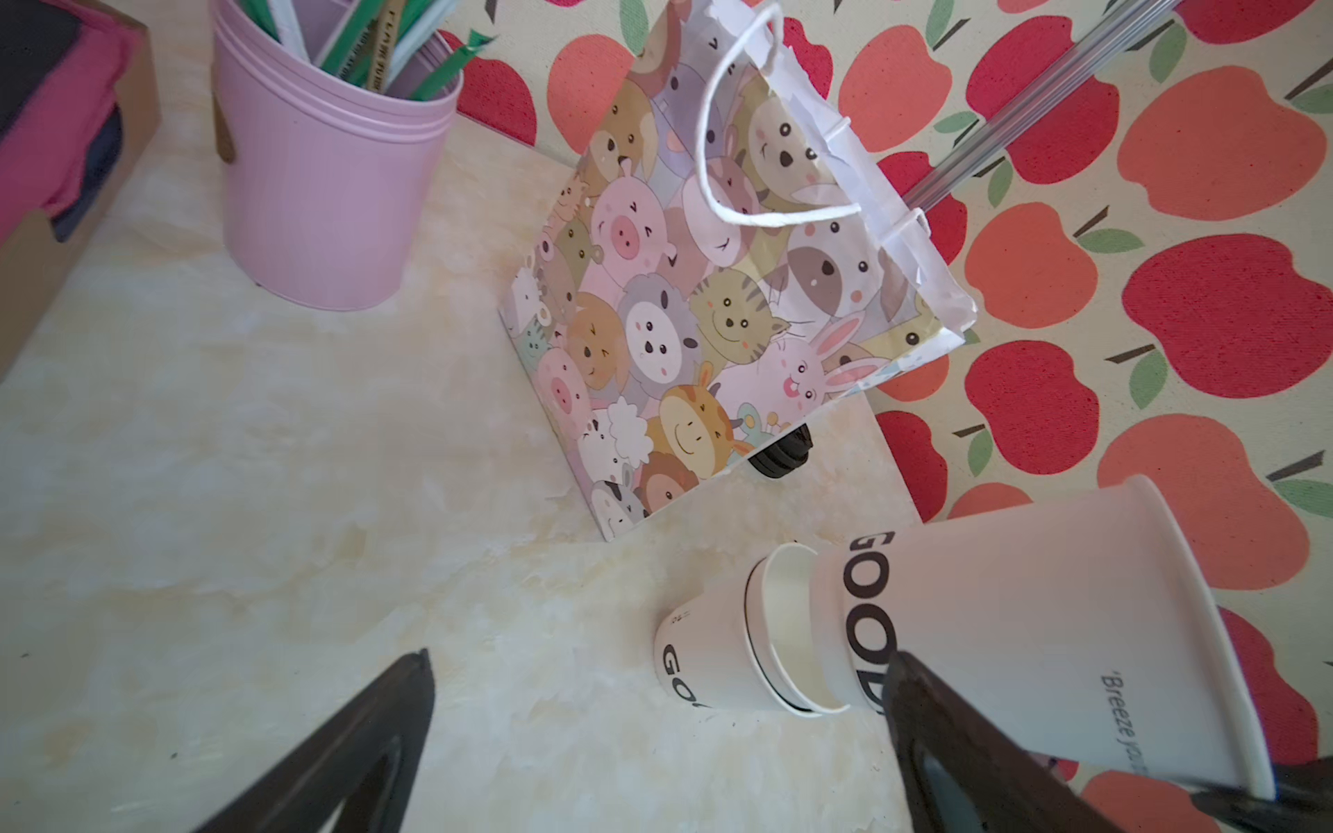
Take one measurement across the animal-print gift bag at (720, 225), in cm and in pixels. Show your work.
True size ~ 28.9 cm
Endpoints: (514, 342), (862, 146)
Size in pixels = sqrt((862 - 514)**2 + (342 - 146)**2) = 399 px
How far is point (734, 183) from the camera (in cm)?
24.0
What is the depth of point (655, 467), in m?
0.314
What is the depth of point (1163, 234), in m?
0.583
